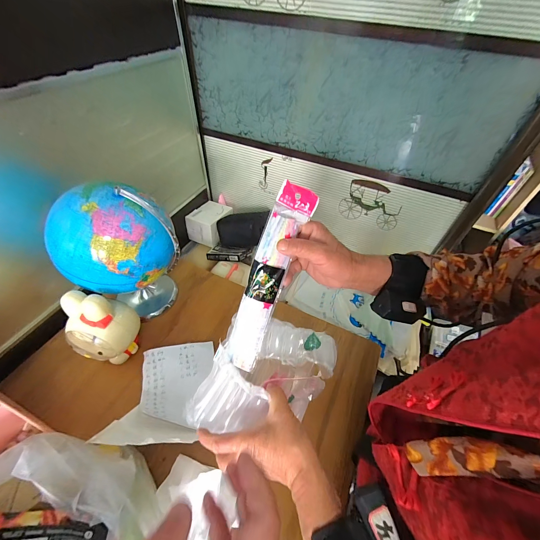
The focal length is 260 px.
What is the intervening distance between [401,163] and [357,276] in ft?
1.712

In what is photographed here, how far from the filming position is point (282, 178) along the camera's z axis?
2.862 feet

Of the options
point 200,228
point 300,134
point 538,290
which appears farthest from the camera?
point 200,228

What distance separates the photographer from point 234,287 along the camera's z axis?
0.726 m

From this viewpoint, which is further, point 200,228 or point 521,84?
point 200,228

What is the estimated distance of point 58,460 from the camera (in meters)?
0.322

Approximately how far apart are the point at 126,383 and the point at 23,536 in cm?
26.6

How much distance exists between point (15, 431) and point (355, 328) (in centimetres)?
77.0

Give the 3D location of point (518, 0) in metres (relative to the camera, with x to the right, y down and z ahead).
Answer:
(0.417, -0.453, 0.441)

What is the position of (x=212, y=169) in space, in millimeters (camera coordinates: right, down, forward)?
(-212, -369, 964)

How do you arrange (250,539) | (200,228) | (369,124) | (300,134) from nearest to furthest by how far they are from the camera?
(250,539) < (369,124) < (300,134) < (200,228)

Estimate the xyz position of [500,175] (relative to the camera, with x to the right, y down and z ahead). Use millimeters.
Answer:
(547, -224, 623)

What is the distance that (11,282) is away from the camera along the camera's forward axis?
549 mm

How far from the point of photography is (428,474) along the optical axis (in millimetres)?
209

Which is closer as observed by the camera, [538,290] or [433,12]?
[538,290]

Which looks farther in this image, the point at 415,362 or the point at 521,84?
the point at 415,362

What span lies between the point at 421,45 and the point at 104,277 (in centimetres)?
75.8

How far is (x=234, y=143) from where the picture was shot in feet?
2.795

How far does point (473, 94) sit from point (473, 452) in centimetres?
68.3

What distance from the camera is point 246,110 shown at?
757 millimetres

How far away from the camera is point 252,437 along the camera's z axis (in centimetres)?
31.9

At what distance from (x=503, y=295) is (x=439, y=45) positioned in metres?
0.513

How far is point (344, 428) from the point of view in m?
0.541
